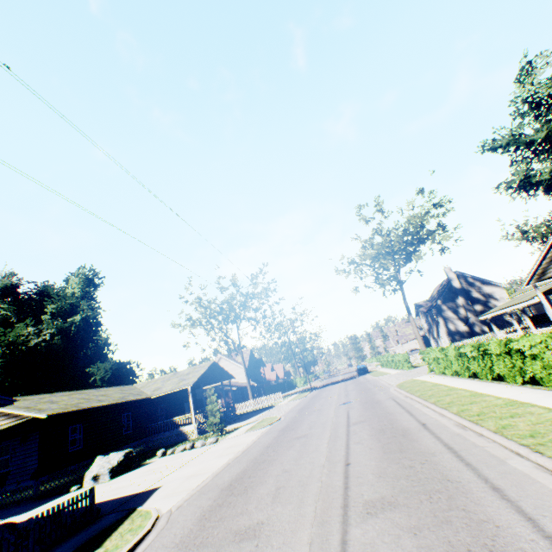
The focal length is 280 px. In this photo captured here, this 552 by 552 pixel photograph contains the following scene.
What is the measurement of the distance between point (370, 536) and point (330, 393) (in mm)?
26916

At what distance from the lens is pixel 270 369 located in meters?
74.8

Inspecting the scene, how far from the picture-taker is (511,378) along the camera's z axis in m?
11.3

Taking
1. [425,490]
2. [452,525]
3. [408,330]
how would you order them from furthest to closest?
[408,330]
[425,490]
[452,525]

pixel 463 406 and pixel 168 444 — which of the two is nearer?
pixel 463 406

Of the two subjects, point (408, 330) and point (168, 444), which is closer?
point (168, 444)

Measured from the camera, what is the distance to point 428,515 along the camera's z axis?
4617 millimetres

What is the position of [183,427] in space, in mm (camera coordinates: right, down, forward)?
(-9013, 14714, 26828)

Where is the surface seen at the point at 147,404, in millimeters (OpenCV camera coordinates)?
(-12702, 12617, 27188)

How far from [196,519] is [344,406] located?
43.8 feet

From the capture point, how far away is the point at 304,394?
38.1m

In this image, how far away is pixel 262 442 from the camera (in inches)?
558

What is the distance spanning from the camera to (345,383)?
3847 cm

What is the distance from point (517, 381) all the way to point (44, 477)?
25632 millimetres

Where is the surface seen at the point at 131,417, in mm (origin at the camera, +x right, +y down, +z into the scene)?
(-12996, 12686, 24828)

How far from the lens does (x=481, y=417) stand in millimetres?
8375

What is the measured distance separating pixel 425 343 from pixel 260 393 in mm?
37874

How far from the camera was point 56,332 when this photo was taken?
118 ft

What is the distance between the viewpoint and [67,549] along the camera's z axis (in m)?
7.24

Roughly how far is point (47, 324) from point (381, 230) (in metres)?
45.6

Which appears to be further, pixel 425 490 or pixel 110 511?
pixel 110 511

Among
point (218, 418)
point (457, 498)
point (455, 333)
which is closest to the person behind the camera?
point (457, 498)

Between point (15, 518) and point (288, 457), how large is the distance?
13.9 m
